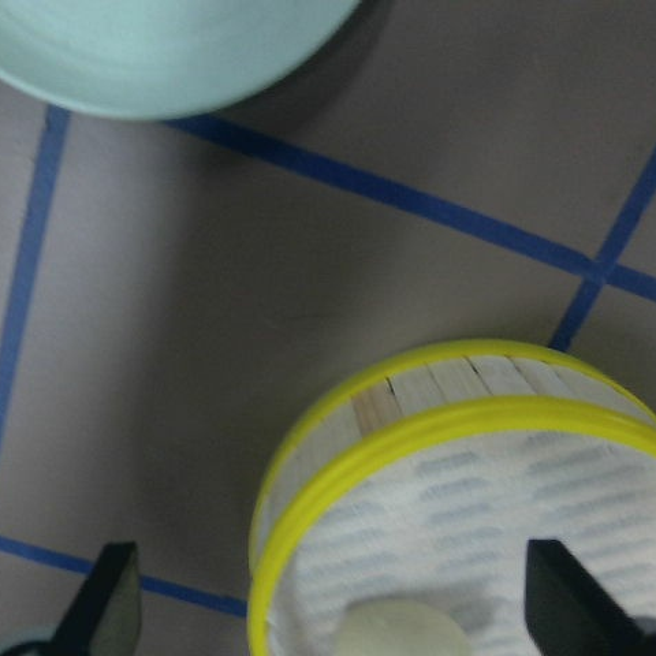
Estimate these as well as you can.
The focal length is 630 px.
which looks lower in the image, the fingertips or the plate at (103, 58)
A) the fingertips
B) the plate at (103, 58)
A) the fingertips

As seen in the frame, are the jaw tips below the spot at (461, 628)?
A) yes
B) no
B) no

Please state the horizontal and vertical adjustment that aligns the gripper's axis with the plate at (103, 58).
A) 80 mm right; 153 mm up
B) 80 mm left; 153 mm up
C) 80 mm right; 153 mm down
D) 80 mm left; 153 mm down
B) 80 mm left; 153 mm up

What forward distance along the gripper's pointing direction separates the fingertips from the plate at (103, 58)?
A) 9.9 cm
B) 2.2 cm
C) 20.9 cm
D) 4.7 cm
A) 9.9 cm

